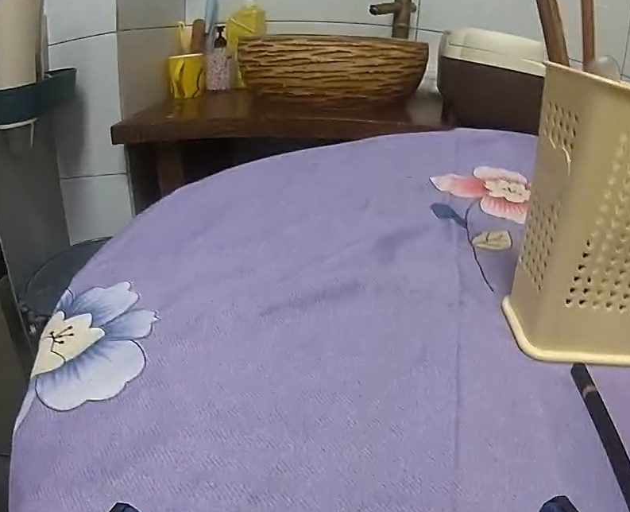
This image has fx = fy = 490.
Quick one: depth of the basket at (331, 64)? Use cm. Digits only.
80.7
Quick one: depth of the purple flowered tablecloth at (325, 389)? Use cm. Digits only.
22.1
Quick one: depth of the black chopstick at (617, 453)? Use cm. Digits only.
18.1
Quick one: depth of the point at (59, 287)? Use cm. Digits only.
80.6
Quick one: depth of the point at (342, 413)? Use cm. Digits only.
20.7
